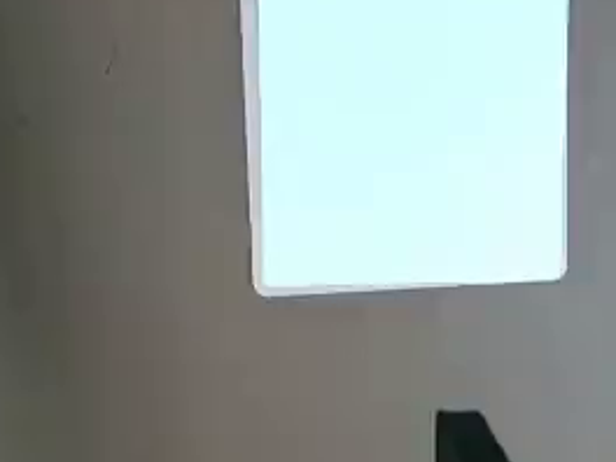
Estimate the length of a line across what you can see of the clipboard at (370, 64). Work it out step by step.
Actual size ~ 22.2 cm
Endpoints: (244, 70), (569, 57)
Size in pixels = sqrt((569 - 244)**2 + (70 - 57)**2) = 325 px
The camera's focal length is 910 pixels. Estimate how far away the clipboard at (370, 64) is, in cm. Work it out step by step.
Depth = focal length * actual size / size in pixels = 910 * 22.2 / 325 = 62.2 cm
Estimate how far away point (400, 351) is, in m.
0.642
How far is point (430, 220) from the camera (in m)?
0.630
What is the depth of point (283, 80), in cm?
61.6
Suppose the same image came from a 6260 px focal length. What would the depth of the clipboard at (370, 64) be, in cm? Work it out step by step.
Depth = focal length * actual size / size in pixels = 6260 * 22.2 / 325 = 427.6 cm
